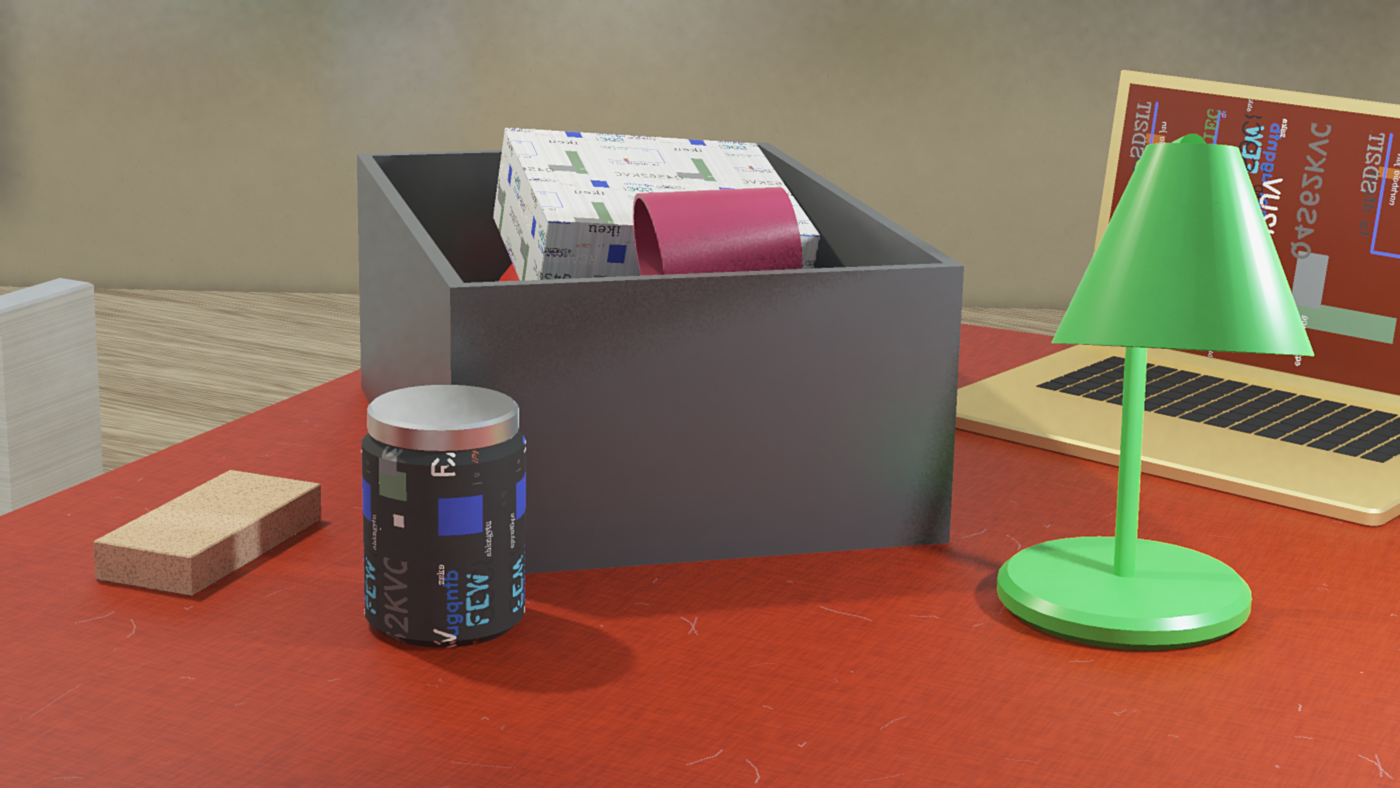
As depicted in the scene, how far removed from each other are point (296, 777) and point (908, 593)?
397mm

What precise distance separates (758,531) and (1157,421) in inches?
14.86

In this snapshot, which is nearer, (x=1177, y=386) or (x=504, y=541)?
(x=504, y=541)

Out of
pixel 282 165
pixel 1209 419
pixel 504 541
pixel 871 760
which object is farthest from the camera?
pixel 282 165

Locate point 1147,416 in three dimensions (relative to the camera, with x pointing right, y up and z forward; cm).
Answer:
(30.9, -1.6, 167.9)

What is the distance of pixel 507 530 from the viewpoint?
4.189 feet

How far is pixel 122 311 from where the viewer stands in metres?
5.035

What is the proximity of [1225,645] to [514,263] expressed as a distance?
21.67 inches

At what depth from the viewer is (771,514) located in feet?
4.660

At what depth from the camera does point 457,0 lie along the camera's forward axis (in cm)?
504.3

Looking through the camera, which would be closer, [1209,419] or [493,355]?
[493,355]

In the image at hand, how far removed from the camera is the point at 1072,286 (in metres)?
5.206

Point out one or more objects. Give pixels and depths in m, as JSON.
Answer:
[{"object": "laptop", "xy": [1251, 402], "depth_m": 1.714}, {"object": "jar", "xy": [443, 515], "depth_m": 1.255}]

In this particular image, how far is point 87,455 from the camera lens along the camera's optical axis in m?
3.327

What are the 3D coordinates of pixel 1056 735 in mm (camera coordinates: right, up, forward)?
(174, -167, 1190)

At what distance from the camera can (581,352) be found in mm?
1363

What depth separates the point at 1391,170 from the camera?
1.707m

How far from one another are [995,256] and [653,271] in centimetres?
374.6
